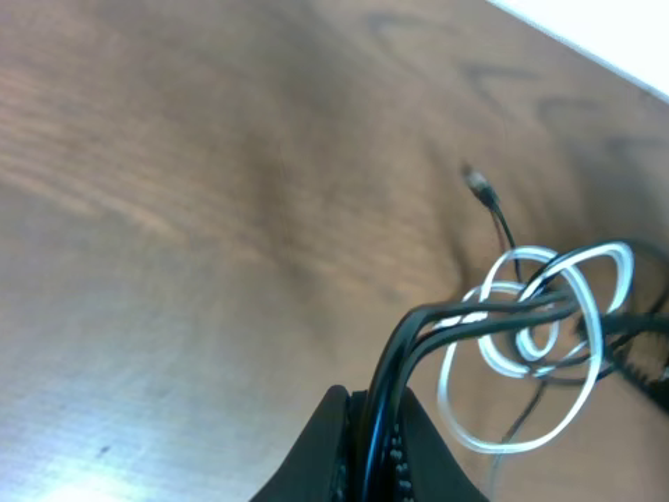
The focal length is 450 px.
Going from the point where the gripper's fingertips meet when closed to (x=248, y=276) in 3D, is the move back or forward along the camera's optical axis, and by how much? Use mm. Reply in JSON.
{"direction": "forward", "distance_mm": 266}

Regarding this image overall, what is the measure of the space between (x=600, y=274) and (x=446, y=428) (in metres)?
0.241

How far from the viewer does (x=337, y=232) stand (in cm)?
38.7

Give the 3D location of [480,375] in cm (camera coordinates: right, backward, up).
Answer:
(13.4, -40.5, -11.4)

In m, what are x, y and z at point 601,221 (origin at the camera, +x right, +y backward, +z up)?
(0.294, -0.475, 0.033)

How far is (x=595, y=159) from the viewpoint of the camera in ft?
1.597

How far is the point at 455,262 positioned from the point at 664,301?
0.911 ft

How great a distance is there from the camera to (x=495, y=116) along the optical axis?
0.454 metres

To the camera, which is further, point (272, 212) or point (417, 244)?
point (417, 244)

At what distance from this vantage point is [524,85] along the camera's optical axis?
47.2 centimetres

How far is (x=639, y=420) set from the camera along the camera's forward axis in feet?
1.479

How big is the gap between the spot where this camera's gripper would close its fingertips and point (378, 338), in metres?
0.292

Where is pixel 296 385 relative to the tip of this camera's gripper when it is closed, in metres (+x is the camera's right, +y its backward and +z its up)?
(-0.036, -0.264, -0.072)

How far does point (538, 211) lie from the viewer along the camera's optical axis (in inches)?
17.79

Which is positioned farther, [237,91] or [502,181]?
[502,181]

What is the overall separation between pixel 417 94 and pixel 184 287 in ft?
0.901

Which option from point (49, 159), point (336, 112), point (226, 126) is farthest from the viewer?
point (336, 112)

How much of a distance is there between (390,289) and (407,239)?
0.048 metres

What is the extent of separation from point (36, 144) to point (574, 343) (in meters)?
0.491

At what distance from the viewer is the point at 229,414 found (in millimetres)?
342

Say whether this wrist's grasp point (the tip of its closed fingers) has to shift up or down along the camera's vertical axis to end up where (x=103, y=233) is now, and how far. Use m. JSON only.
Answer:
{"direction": "up", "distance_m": 0.046}

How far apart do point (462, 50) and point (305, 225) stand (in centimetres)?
25.2

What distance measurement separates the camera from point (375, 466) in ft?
0.244

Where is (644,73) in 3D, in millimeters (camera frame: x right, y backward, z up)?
(378, -518, 217)

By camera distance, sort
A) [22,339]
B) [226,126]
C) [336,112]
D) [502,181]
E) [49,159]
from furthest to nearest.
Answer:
1. [502,181]
2. [336,112]
3. [226,126]
4. [49,159]
5. [22,339]

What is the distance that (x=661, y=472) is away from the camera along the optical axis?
449mm
